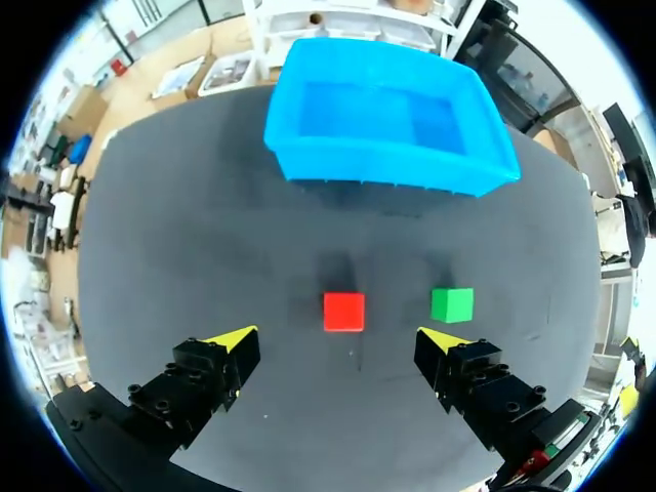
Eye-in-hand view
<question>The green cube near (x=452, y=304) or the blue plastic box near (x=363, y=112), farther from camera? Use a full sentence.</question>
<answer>Of the two, the green cube near (x=452, y=304) and the blue plastic box near (x=363, y=112), the farther is the blue plastic box.</answer>
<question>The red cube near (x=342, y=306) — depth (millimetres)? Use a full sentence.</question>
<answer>The z-distance from the camera to the red cube near (x=342, y=306) is 160 mm.</answer>
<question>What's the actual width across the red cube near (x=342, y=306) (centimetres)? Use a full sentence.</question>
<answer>A gripper closing on the red cube near (x=342, y=306) needs an opening of about 3 cm.</answer>
